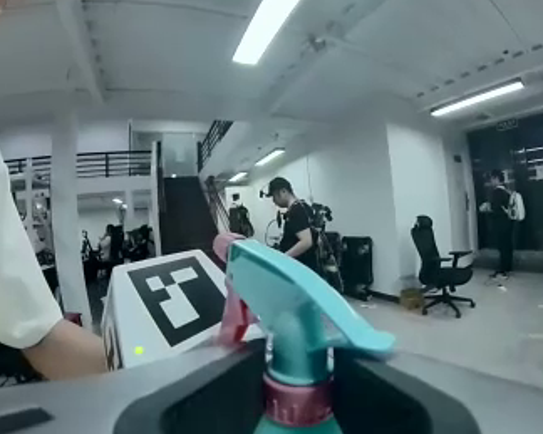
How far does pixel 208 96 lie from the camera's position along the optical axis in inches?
122.06

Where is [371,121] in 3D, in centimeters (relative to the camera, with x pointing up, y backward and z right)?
(135.4, -324.7, 137.7)

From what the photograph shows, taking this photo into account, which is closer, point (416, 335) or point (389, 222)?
point (416, 335)

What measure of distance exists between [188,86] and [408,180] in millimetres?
3076

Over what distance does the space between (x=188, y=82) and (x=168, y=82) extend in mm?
232

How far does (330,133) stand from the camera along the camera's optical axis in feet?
13.285

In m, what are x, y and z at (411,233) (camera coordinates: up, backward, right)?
(-0.205, -2.806, 1.709)

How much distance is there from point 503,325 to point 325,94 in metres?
3.516

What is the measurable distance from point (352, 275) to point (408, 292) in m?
0.902

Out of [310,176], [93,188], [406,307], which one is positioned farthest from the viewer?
[93,188]

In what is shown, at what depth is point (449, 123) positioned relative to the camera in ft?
12.339

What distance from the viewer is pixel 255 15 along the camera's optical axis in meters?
1.322

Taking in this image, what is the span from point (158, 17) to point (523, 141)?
5.417m

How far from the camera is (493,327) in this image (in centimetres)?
185.2

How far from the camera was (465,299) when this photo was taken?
245.9 cm

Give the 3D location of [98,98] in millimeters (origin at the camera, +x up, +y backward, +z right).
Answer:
(1303, -2408, -1939)

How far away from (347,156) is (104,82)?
3.378 meters

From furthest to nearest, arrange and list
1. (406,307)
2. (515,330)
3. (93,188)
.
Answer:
1. (93,188)
2. (406,307)
3. (515,330)

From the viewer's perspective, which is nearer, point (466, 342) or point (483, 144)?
point (466, 342)

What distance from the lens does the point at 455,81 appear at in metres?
2.655

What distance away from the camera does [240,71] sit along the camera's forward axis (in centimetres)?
259.5

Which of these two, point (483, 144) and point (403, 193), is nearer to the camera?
point (403, 193)

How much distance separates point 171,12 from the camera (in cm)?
162.8
